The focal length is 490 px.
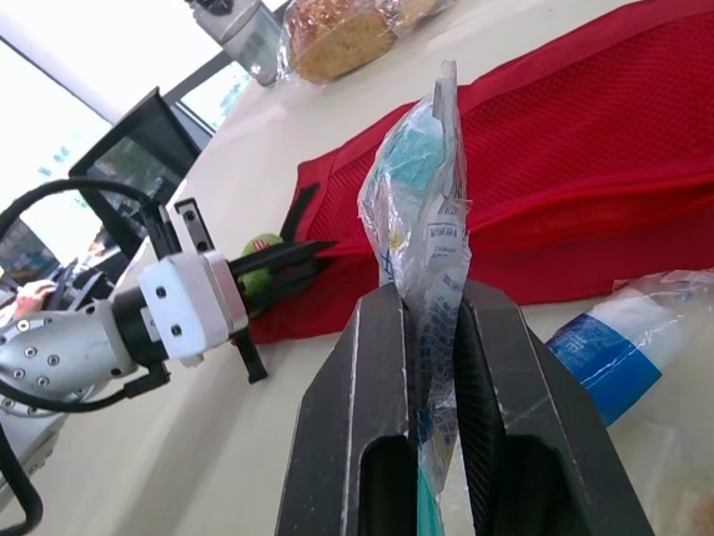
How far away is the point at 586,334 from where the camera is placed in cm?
16.8

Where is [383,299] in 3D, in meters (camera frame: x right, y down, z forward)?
(0.004, 0.005, 0.081)

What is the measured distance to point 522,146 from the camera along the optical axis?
0.864 feet

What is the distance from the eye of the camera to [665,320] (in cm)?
16.3

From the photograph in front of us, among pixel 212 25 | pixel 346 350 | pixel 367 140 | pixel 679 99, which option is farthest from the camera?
pixel 212 25

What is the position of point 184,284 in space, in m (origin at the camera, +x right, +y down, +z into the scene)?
(-0.088, 0.008, 0.250)

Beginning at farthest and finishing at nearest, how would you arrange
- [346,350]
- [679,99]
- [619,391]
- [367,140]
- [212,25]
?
[212,25] → [367,140] → [679,99] → [619,391] → [346,350]

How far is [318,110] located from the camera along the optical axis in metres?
0.518

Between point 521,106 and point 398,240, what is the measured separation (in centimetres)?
23.5

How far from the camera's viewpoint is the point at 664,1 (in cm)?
25.3

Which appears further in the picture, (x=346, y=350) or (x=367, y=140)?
(x=367, y=140)

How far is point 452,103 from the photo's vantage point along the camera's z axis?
9.0 centimetres

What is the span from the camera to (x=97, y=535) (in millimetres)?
346

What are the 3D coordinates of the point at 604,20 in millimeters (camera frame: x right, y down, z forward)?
(142, -142, 274)

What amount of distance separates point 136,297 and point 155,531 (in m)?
0.150

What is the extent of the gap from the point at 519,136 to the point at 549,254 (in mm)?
85

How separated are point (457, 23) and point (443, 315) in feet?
1.358

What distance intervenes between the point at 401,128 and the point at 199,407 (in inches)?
12.16

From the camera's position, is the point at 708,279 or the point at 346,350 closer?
the point at 346,350

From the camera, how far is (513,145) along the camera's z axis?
0.269 metres

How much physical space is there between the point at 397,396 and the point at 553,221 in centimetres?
18.4

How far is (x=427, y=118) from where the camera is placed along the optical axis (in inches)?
3.67

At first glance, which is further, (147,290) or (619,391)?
(147,290)
